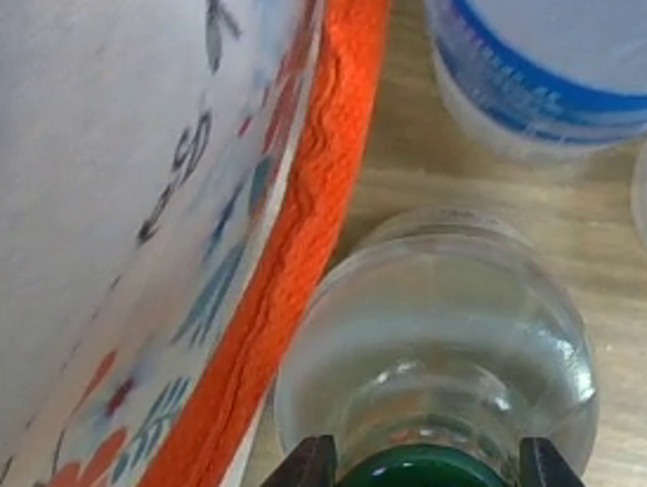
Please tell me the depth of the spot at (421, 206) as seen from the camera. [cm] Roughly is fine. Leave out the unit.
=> 30
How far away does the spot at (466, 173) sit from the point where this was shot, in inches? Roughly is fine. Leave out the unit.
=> 12
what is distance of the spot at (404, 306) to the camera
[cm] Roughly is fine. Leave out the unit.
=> 16
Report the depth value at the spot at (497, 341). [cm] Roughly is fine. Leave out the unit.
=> 15
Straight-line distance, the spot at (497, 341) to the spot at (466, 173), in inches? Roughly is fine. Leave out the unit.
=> 6
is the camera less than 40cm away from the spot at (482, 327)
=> yes
